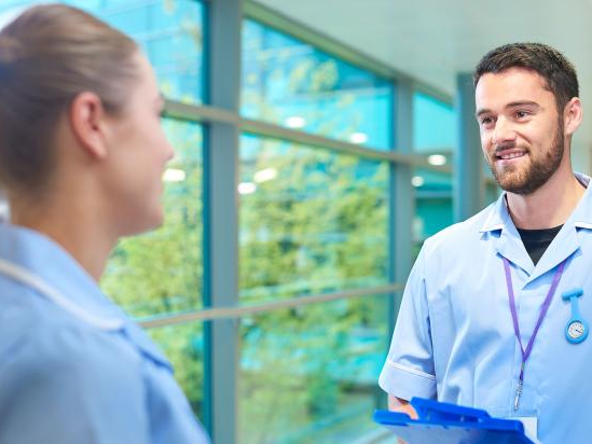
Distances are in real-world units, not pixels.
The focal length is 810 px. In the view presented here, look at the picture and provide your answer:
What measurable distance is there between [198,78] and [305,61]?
1.32 metres

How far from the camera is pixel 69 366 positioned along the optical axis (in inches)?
28.0

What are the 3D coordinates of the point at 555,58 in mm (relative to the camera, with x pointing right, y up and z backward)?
(565, 355, -1726)

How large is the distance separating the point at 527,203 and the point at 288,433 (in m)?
4.49

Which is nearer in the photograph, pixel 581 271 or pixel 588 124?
pixel 581 271

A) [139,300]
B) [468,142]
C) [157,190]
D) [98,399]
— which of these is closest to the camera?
[98,399]

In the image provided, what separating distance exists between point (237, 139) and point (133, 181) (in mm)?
4017

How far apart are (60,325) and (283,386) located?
517 centimetres

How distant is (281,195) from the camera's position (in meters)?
5.58

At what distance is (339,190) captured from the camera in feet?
20.8

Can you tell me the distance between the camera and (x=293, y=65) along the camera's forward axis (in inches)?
226

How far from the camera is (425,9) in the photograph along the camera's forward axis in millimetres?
4791

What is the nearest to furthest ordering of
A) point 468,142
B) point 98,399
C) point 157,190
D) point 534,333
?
point 98,399 < point 157,190 < point 534,333 < point 468,142

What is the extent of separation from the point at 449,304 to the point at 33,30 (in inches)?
47.0

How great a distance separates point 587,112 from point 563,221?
711 cm

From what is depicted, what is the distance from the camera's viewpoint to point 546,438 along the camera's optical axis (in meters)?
1.59

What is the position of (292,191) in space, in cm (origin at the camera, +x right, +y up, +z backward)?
(-2, 22, -569)

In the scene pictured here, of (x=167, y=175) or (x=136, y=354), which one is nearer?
(x=136, y=354)

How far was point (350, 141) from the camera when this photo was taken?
6400 millimetres

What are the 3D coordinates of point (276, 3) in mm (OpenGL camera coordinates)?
(-118, 1334, -4934)

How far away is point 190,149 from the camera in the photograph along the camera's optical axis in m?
4.72

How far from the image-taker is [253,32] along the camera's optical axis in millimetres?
5317

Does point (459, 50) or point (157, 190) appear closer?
point (157, 190)
